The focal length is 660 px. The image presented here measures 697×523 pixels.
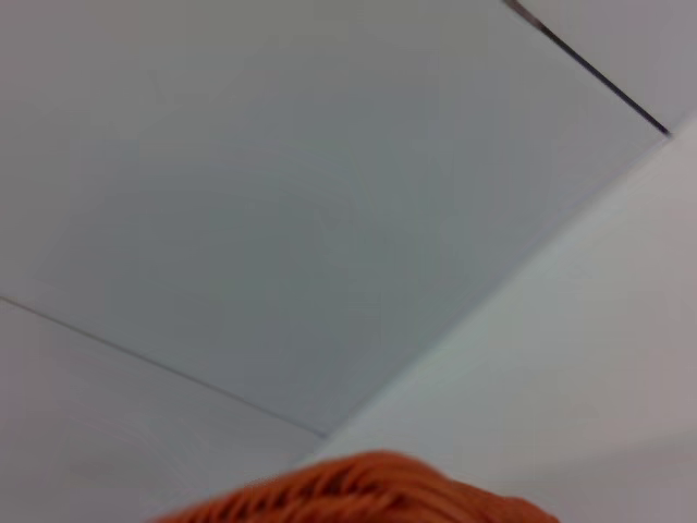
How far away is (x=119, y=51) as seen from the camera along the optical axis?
0.366 metres

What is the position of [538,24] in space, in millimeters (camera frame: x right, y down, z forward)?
(106, -138, 385)

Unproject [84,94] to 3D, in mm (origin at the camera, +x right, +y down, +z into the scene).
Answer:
(-153, -95, 375)

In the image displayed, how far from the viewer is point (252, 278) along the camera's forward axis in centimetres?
46.9

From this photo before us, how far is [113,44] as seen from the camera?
0.364 metres

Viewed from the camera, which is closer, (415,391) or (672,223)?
(672,223)

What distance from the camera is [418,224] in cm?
45.9

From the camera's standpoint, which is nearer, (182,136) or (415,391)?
(182,136)

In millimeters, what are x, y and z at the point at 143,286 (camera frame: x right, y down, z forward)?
(-147, 16, 457)

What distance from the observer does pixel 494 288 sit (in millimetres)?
496

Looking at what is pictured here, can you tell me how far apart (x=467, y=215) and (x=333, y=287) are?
11.1 cm

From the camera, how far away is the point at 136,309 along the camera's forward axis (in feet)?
1.532

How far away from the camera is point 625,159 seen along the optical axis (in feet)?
1.460

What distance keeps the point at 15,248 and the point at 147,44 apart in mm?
160

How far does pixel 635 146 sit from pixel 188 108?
0.944 ft

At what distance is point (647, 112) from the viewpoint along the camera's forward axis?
42.9 centimetres

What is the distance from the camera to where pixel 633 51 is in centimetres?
40.2

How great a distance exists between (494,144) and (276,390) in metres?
0.264

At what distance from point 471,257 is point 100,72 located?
0.891ft

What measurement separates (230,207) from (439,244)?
0.490ft

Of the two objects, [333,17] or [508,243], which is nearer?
[333,17]
